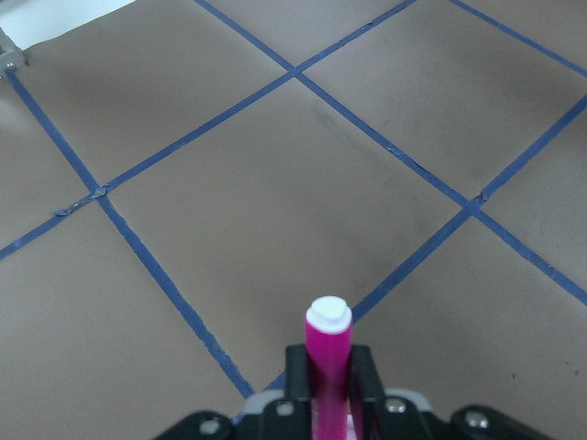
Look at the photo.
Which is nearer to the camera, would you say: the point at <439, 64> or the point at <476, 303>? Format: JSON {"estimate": "point at <476, 303>"}
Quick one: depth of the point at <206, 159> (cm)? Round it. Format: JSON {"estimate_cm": 41}
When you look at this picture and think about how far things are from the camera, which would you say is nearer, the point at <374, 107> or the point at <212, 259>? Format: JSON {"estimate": "point at <212, 259>"}
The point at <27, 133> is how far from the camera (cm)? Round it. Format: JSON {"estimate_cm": 43}
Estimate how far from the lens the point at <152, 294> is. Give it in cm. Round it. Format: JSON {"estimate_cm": 34}
